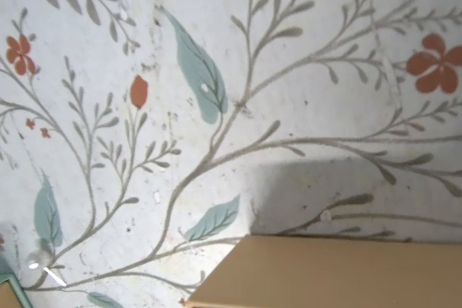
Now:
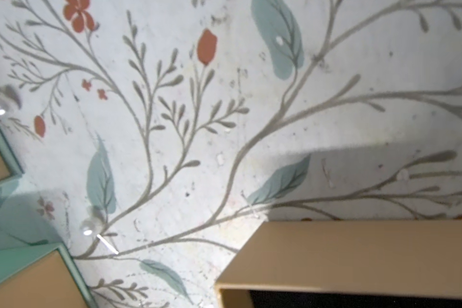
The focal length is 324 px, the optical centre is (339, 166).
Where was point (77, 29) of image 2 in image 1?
[20, 71]
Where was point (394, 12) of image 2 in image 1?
[306, 64]
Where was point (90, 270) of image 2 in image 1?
[40, 301]
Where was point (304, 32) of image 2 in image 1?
[227, 80]
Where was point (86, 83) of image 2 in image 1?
[29, 122]
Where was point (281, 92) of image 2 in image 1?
[209, 135]
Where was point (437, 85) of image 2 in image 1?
[350, 132]
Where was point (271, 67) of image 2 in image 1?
[198, 111]
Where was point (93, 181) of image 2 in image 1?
[40, 215]
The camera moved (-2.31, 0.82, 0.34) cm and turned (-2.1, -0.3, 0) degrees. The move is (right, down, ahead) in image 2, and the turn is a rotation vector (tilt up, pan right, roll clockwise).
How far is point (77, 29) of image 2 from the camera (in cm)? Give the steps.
In image 1: (20, 71)
Lens distortion: small, but non-square pixels can throw off triangulation
Depth by eye ≈ 10.9 cm
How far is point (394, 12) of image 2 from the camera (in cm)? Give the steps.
In image 1: (306, 64)
Lens distortion: small, but non-square pixels can throw off triangulation
Depth by eye ≈ 8.4 cm
